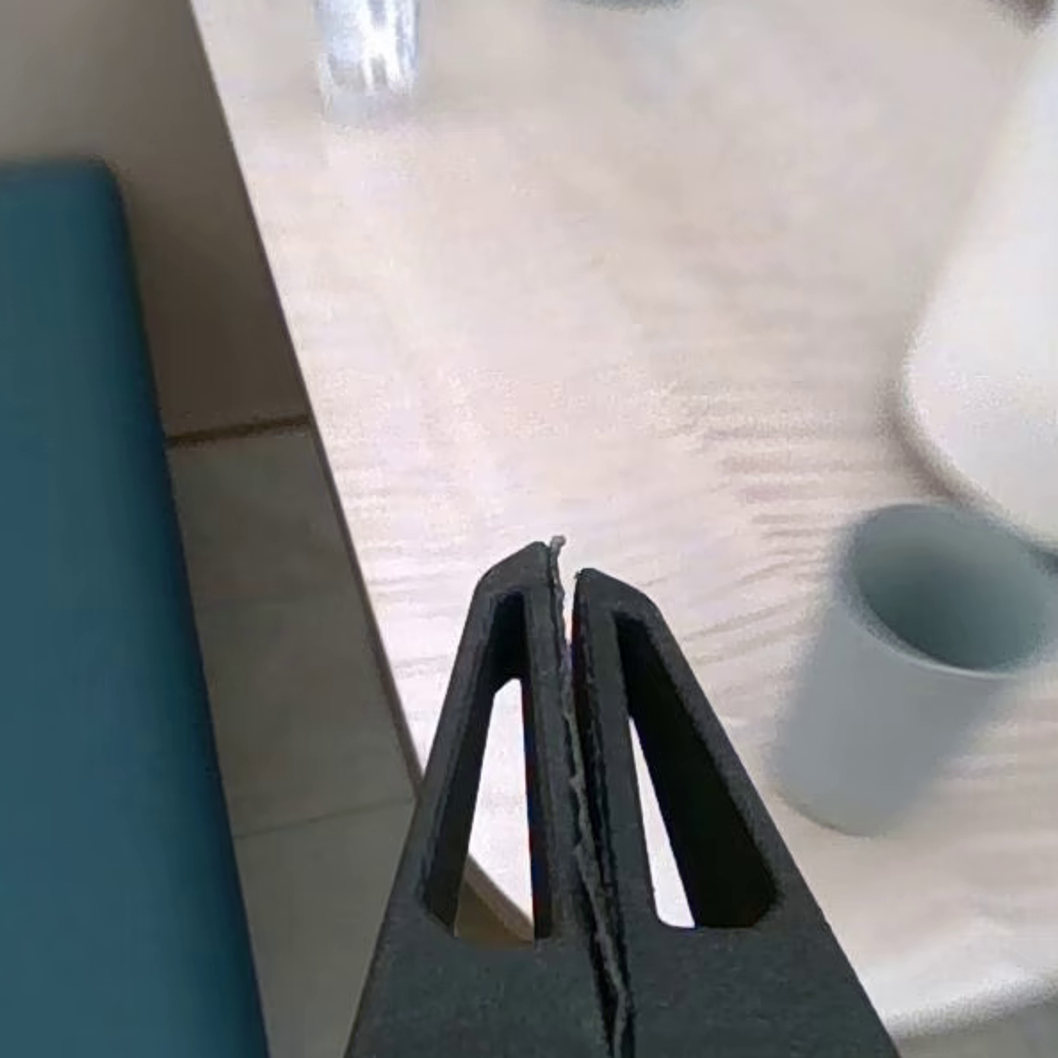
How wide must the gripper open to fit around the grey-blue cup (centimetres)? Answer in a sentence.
A grasp on the grey-blue cup requires a jaw opening of about 6.7 cm.
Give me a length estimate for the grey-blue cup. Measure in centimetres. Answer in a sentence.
The estimated length of the grey-blue cup is 12.8 cm.
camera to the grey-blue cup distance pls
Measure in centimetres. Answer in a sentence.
In camera coordinates, the grey-blue cup has a depth of 41.5 cm.
